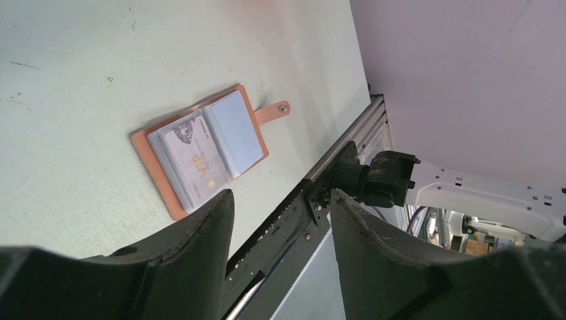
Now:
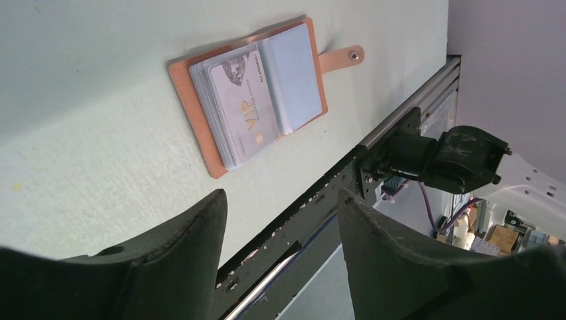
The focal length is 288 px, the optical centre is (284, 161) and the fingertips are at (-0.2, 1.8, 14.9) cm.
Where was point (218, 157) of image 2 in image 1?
[178, 203]
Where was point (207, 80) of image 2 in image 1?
[163, 143]
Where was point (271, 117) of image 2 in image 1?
[220, 165]
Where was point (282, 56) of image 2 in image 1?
[223, 117]
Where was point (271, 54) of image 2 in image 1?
[213, 116]
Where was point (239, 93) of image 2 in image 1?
[190, 149]
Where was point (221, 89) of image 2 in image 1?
[174, 148]
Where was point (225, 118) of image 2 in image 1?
[180, 170]
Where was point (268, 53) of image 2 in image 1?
[211, 116]
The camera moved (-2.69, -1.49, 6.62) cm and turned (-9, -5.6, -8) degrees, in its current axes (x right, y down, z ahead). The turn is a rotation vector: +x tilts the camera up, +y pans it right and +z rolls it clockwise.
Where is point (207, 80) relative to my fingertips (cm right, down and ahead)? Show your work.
Same point in image 1: (163, 143)
Lens distortion: small
With the camera's turn undone = (163, 143) rotated by (9, 5.6, 8) degrees = (199, 84)
Disparity in x = 199 - 207 = -8 px, too small to triangulate
Depth ≈ 22.1 cm
Right of the camera = (x - centre x) × depth / focal length = (207 - 284) × 22.1 / 288 = -5.9 cm
Down from the camera = (y - centre y) × depth / focal length = (80 - 161) × 22.1 / 288 = -6.2 cm
From the fingertips = (right, down, depth) - fingertips = (-5.9, -6.2, 22.1) - (-0.2, 1.8, 14.9) = (-5.7, -8.0, 7.2) cm
Between the fingers? no
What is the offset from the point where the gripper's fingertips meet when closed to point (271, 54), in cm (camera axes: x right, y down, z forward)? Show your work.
Same point in image 1: (213, 116)
Lens distortion: small
With the camera's turn undone = (213, 116) rotated by (9, 5.6, 8) degrees = (250, 62)
Disparity in x = 250 - 271 = -21 px
Pixels from centre = 250 - 284 = -34 px
Depth = (focal length × move right - pixels from centre × move ahead) / disparity = (288 × (-2.69) - (-34) × 6.62) / (-21) = (-774.72 - (-225.08)) / (-21) = -549.64 / (-21) = 26.2 cm
Right of the camera = (x - centre x) × depth / focal length = (271 - 284) × 26.2 / 288 = -1.2 cm
Down from the camera = (y - centre y) × depth / focal length = (54 - 161) × 26.2 / 288 = -9.7 cm
From the fingertips = (right, down, depth) - fingertips = (-1.2, -9.7, 26.2) - (-0.2, 1.8, 14.9) = (-1.0, -11.5, 11.3) cm
Between the fingers? no
